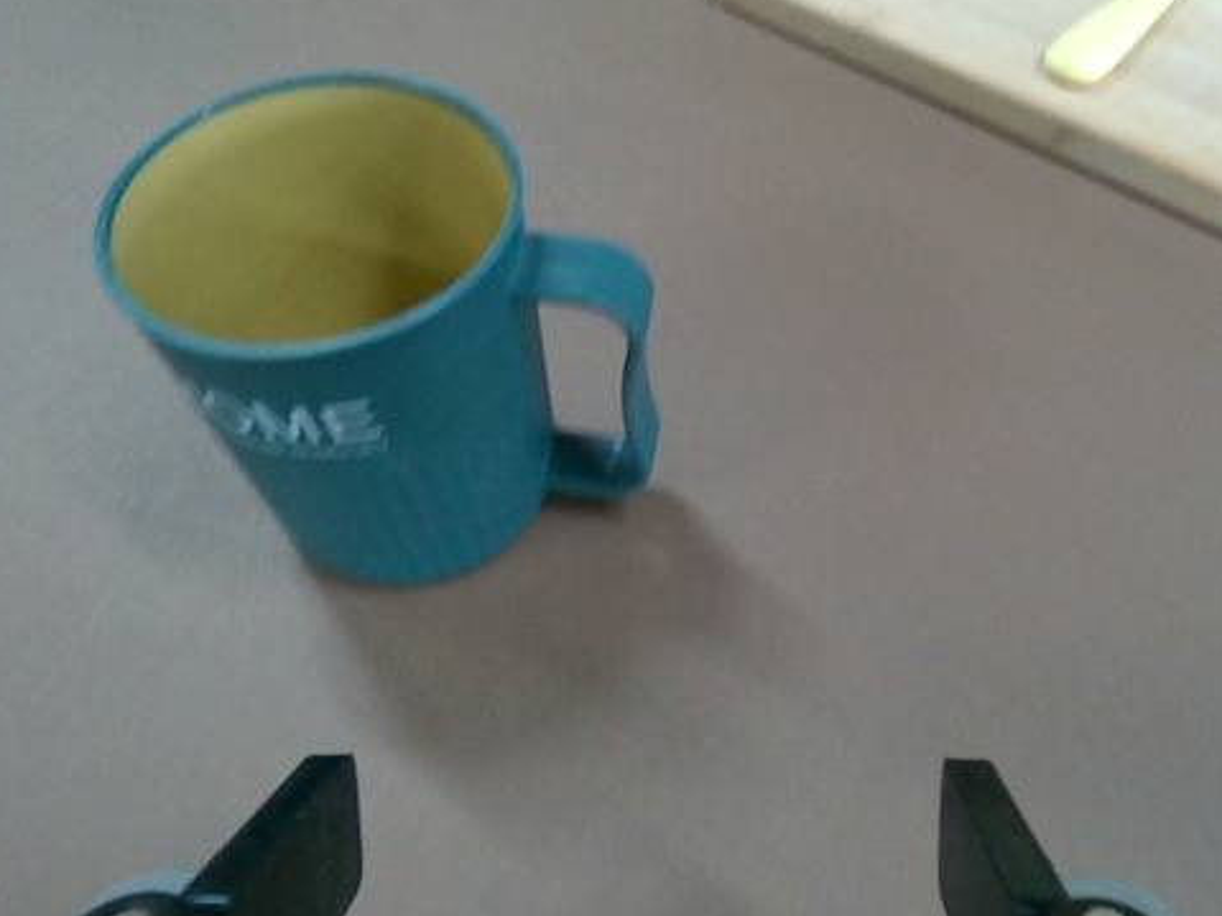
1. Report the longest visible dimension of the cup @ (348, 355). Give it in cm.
11.7 centimeters.
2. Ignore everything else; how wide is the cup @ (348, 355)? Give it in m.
0.077 meters.
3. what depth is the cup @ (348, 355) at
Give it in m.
0.177 meters.
